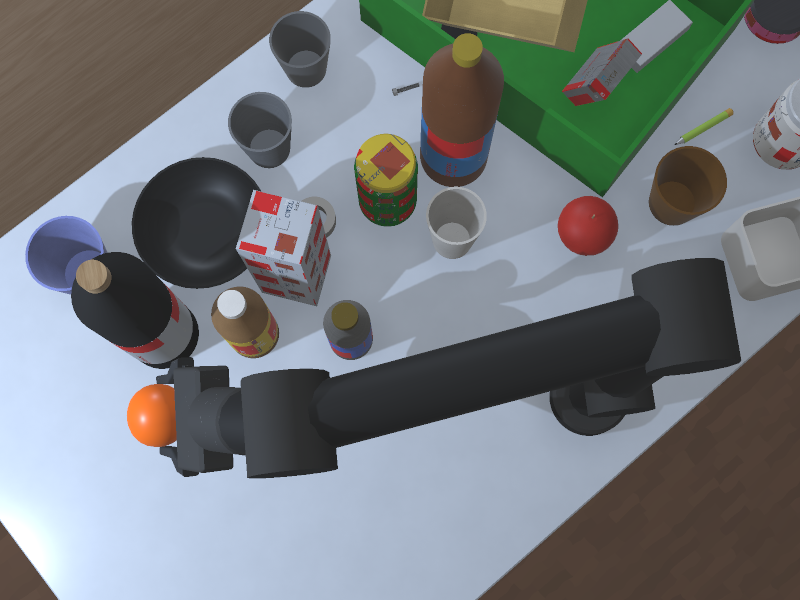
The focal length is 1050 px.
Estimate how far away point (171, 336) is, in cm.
119.3
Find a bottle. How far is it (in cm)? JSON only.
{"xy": [133, 309], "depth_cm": 106.4}
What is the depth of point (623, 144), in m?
1.36
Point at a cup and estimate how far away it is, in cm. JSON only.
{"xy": [301, 47], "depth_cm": 138.4}
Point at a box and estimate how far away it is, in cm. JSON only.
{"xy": [602, 72], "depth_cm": 130.0}
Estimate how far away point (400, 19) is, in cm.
131.3
